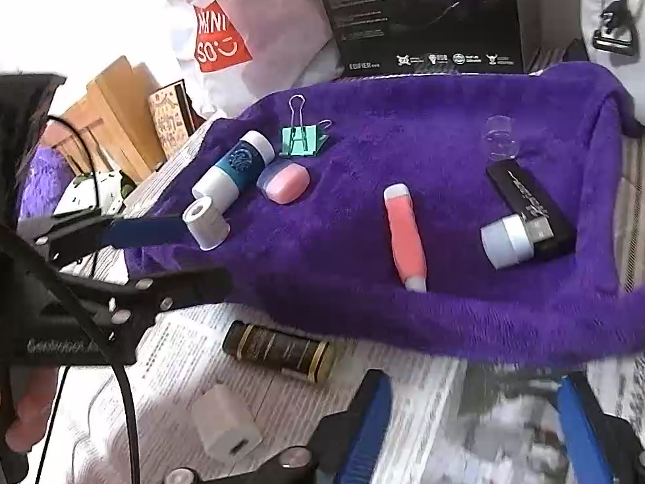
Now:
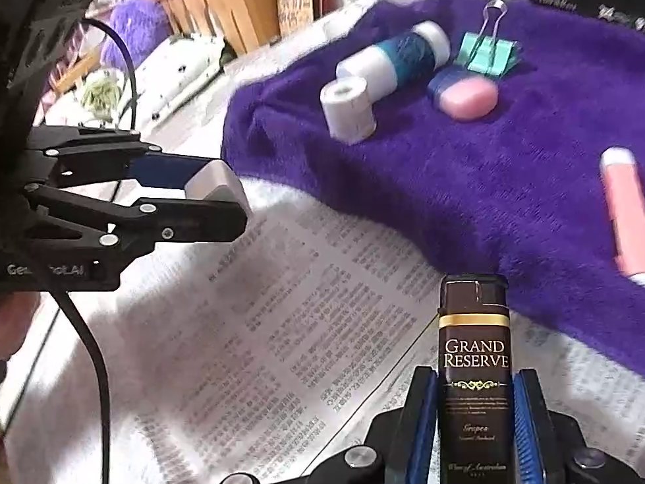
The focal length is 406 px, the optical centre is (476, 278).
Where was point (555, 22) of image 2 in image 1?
[349, 91]
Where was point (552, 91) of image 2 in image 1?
[354, 153]
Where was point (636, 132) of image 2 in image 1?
[423, 161]
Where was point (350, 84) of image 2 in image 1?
[201, 203]
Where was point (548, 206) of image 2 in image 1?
[348, 250]
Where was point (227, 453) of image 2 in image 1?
out of view
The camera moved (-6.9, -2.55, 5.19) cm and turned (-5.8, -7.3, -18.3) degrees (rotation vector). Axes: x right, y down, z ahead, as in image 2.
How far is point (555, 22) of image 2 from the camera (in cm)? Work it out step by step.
Match in image 1: (349, 91)
Lens distortion: too large to triangulate
Depth by eye ≈ 25.8 cm
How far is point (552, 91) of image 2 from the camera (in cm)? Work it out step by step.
Match in image 1: (354, 153)
Lens distortion: too large to triangulate
Depth by eye ≈ 24.6 cm
